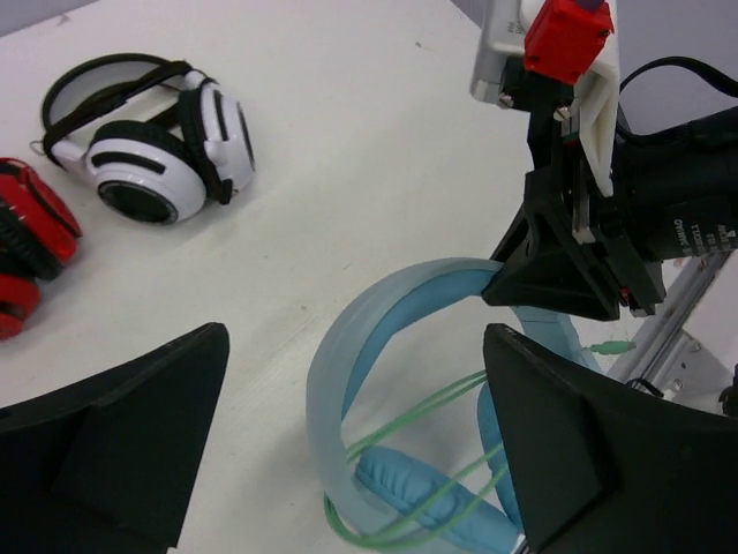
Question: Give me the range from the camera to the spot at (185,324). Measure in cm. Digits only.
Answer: 40.6

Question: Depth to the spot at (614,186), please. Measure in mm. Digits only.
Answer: 174

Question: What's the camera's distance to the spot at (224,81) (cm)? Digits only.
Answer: 50.6

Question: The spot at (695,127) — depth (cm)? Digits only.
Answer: 17.4

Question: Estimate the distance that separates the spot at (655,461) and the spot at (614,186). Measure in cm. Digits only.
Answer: 14.1

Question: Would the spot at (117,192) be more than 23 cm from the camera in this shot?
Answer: yes

